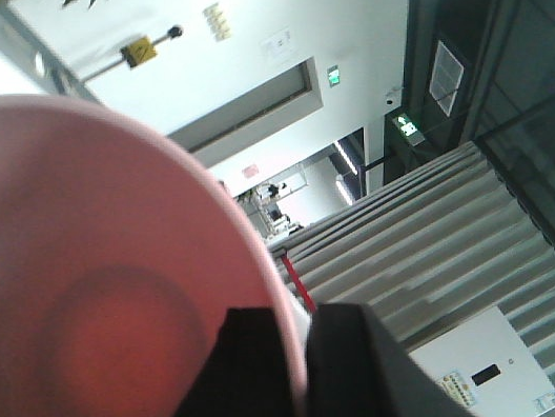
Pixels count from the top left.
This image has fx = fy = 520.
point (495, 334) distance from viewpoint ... 114.1 in
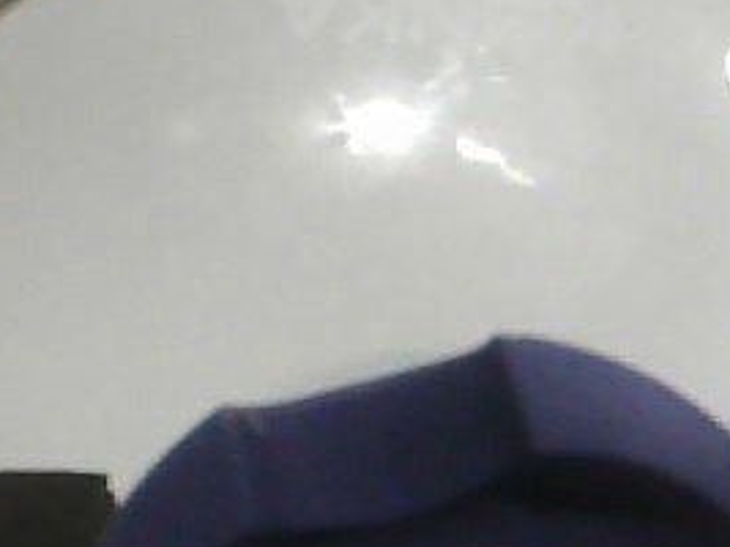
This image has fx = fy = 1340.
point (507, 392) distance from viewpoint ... 3.4 in
